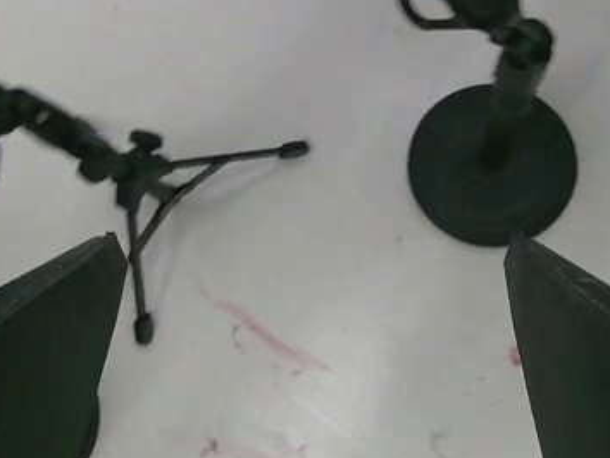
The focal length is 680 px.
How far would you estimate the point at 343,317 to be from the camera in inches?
18.36

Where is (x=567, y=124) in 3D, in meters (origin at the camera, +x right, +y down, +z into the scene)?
(0.184, -0.073, 0.459)

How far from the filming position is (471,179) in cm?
45.2

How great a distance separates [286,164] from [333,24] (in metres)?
0.115

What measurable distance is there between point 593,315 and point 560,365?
0.059 feet

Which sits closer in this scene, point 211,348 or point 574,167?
point 574,167

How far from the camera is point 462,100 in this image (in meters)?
0.465

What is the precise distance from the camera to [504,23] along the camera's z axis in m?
0.287

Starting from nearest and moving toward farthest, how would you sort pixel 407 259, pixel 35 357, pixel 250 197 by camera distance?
1. pixel 35 357
2. pixel 407 259
3. pixel 250 197

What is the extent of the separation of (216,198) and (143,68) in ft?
0.414

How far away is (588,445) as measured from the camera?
0.102 metres

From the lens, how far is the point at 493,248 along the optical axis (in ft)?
1.492

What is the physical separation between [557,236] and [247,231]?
0.216 metres

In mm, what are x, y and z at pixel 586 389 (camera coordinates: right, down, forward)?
(43, 24, 102)

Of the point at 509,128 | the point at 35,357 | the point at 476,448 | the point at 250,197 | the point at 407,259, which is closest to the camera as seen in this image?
the point at 35,357

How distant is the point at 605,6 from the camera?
1.539 feet

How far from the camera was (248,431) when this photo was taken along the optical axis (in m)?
0.465

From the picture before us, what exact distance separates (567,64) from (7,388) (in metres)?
0.455

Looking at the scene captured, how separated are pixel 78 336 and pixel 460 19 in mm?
229

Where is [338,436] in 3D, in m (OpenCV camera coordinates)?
(0.023, 0.135, 0.453)

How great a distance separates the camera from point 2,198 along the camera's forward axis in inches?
21.01

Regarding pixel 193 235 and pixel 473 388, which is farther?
pixel 193 235

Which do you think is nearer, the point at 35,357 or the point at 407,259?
the point at 35,357
